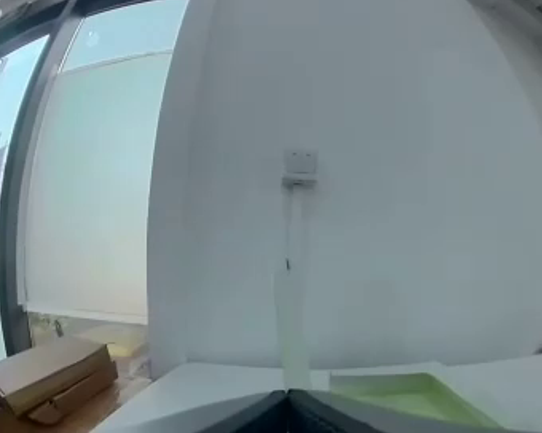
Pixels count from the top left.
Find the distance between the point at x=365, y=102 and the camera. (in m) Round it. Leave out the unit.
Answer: 0.67
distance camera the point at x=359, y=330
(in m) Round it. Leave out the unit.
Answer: 0.55
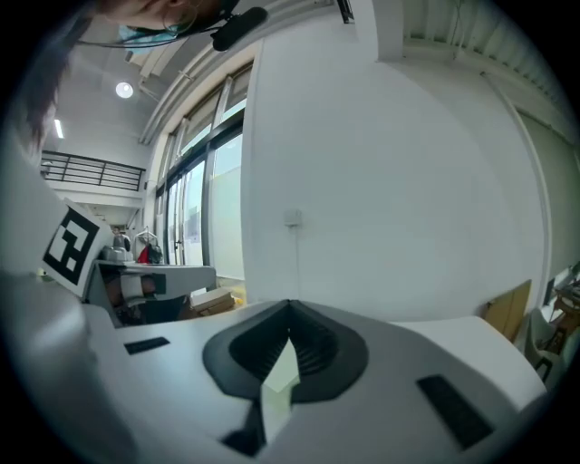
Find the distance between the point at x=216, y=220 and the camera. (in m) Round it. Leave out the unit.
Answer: 1.57
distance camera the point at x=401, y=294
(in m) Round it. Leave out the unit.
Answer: 0.49
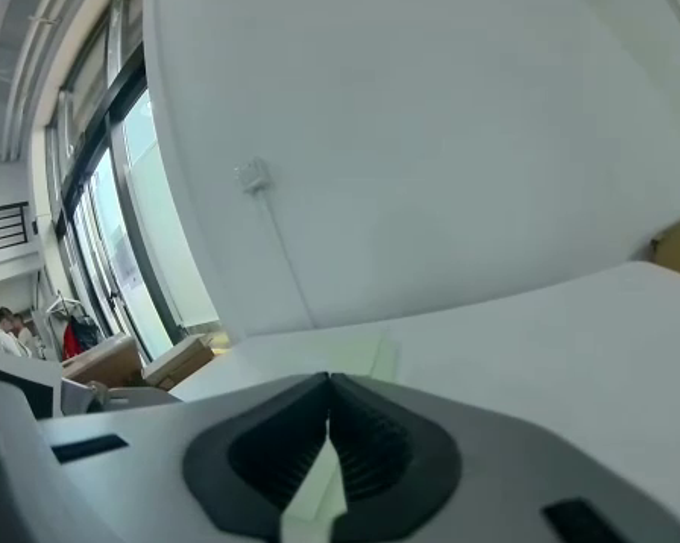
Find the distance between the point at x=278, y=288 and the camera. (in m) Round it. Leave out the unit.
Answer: 0.71
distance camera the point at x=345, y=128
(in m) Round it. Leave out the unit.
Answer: 0.52
